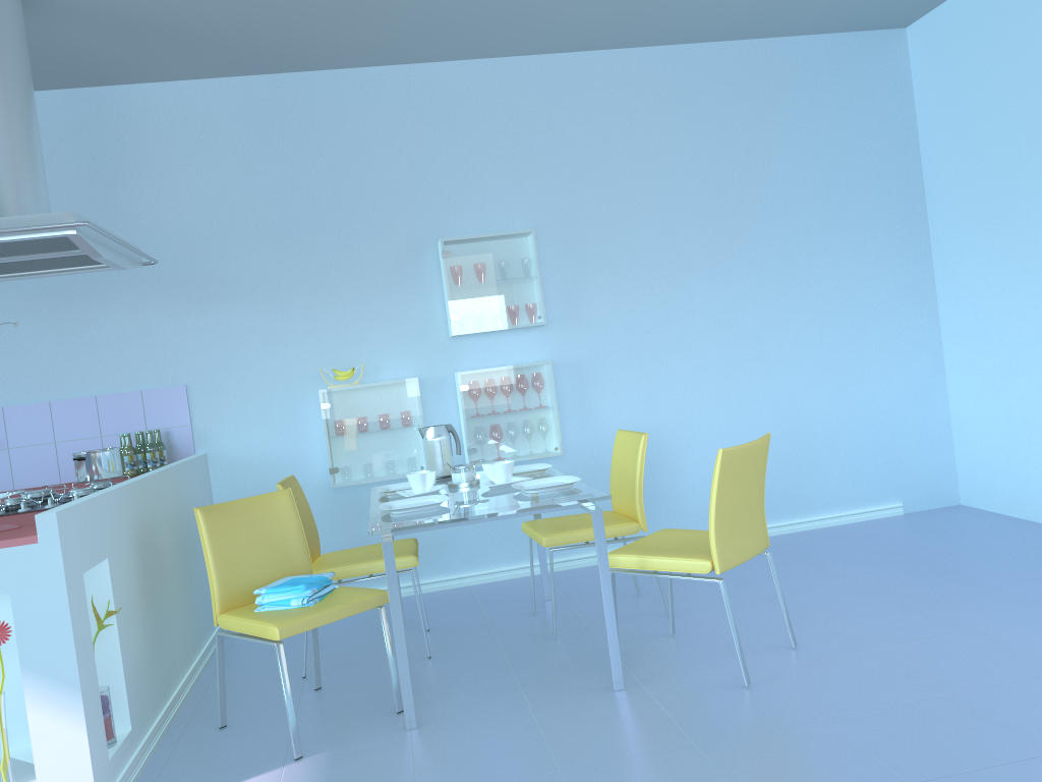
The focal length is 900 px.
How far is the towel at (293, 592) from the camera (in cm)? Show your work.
Edge pixels: (255, 603), (332, 580)
Real size ~ 24.8 cm
Apparent size = sqrt((332 - 255)**2 + (603 - 580)**2) = 80 px
Distance from the camera = focal length * real size / apparent size = 900 * 24.8 / 80 = 279.0 cm
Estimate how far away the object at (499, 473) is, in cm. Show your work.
Edge pixels: (482, 466), (514, 466)
Real size ~ 11.6 cm
Apparent size = 514 - 482 = 32 px
Distance from the camera = focal length * real size / apparent size = 900 * 11.6 / 32 = 326.2 cm
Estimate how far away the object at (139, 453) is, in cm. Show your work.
Edge pixels: (138, 432), (141, 473)
Real size ~ 18.3 cm
Apparent size = sqrt((141 - 138)**2 + (473 - 432)**2) = 41 px
Distance from the camera = focal length * real size / apparent size = 900 * 18.3 / 41 = 401.7 cm
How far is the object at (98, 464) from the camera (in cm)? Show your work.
Edge pixels: (74, 468), (122, 462)
Real size ~ 17.4 cm
Apparent size = sqrt((122 - 74)**2 + (468 - 462)**2) = 48 px
Distance from the camera = focal length * real size / apparent size = 900 * 17.4 / 48 = 326.2 cm
